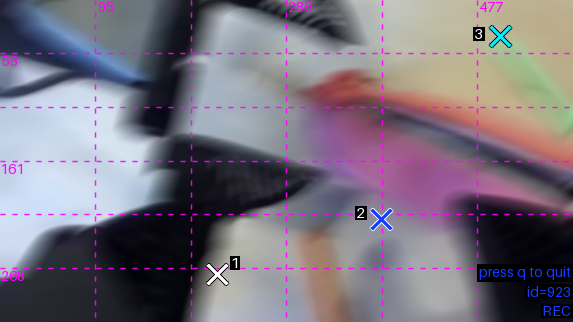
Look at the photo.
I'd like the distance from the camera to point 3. 0.403 m.
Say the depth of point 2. 0.408 m.
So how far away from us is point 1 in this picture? 0.451 m.
